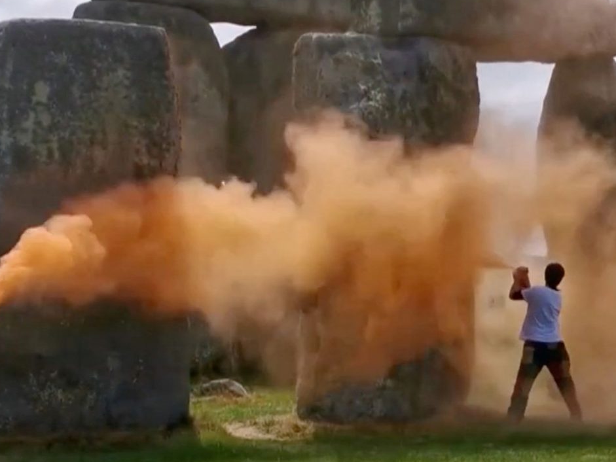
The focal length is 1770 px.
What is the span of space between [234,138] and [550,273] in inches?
337

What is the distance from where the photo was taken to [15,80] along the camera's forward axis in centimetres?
1570

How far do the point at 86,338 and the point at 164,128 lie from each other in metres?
2.02

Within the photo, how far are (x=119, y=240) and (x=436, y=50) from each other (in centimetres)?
362

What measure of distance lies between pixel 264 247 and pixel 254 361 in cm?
619

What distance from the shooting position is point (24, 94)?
1568cm

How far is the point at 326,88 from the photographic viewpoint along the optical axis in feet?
55.2

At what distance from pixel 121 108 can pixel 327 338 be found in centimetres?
298

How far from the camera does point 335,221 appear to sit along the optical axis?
16.7 meters

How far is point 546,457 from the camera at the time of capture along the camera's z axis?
13.8 meters

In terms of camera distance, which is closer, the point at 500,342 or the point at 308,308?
the point at 308,308

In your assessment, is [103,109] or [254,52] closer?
[103,109]

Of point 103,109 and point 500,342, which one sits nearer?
point 103,109

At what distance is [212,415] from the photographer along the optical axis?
17802 mm

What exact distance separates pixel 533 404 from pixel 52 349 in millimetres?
5583

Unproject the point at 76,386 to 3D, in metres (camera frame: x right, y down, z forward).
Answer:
(-2.04, 1.37, 15.63)

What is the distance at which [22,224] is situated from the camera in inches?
619

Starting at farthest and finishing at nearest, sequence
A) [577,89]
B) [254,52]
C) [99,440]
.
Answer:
[254,52], [577,89], [99,440]

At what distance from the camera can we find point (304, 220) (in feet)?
55.6

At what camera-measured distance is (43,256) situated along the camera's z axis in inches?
598

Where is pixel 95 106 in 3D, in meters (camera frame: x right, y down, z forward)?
(-1.88, -1.10, 15.78)

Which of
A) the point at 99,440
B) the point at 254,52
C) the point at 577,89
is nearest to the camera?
the point at 99,440

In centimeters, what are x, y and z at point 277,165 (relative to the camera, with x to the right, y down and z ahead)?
(-41, -88, 2391)
